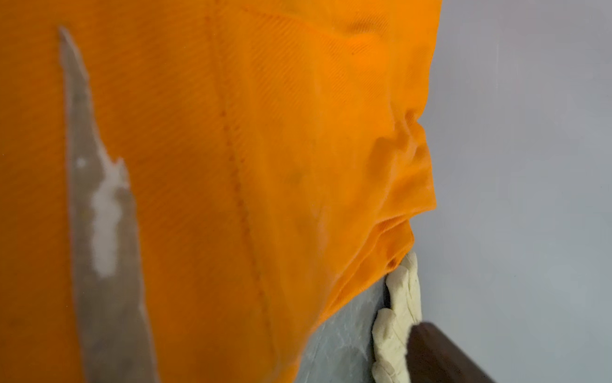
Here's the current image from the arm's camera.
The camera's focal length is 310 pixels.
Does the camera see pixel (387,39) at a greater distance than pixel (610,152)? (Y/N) N
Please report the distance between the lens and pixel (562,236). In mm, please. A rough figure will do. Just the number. 356
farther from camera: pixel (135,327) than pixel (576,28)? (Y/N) N
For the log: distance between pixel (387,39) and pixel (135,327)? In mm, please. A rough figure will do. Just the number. 154
